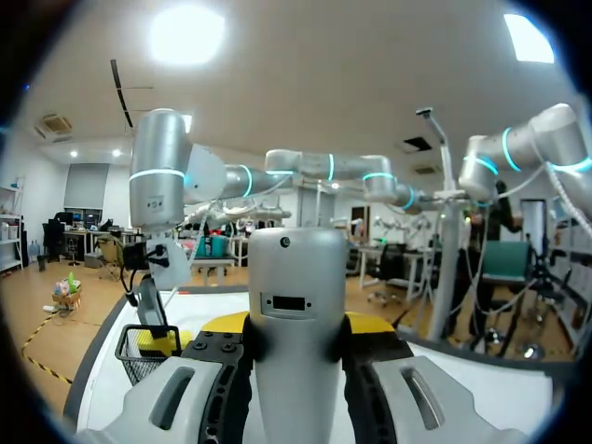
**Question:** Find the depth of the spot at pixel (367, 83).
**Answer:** 5.5 feet.

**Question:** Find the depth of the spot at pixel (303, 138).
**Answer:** 10.7 feet.

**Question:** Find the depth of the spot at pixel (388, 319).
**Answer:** 6.4 feet.

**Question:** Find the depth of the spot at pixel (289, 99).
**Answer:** 7.1 feet.

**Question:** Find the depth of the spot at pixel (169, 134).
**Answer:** 0.8 feet.

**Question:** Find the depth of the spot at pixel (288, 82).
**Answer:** 6.0 feet.

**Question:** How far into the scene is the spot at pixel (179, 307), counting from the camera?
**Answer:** 1.5 feet.

